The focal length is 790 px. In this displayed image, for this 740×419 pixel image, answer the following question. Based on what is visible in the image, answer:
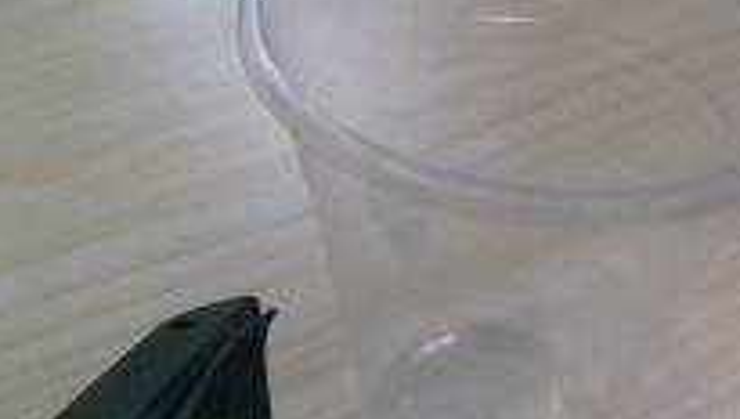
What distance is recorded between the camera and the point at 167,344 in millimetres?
86

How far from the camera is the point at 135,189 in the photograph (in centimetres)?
21.2

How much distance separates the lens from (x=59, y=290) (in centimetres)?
18.8

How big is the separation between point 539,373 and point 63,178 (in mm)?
131

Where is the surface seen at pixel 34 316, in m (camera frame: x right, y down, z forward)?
(-0.073, 0.024, 0.184)

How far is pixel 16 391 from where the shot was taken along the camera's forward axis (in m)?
0.169

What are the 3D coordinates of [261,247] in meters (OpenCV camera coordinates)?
(-0.025, 0.010, 0.196)

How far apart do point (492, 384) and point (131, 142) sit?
0.395 feet

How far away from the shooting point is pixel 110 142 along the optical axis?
0.738ft

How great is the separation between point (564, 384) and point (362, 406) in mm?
44

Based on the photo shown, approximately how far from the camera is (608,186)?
0.679ft

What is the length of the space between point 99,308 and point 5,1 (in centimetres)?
13.7

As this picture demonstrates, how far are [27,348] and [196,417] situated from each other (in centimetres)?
11.4

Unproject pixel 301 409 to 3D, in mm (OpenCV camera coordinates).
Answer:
(-14, 42, 163)

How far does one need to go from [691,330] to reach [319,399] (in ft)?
0.283

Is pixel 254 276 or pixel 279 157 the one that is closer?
pixel 254 276

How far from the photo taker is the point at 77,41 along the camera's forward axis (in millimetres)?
259

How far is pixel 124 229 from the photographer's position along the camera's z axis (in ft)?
0.662

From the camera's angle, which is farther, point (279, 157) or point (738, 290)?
point (279, 157)

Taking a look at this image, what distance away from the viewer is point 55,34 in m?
0.262
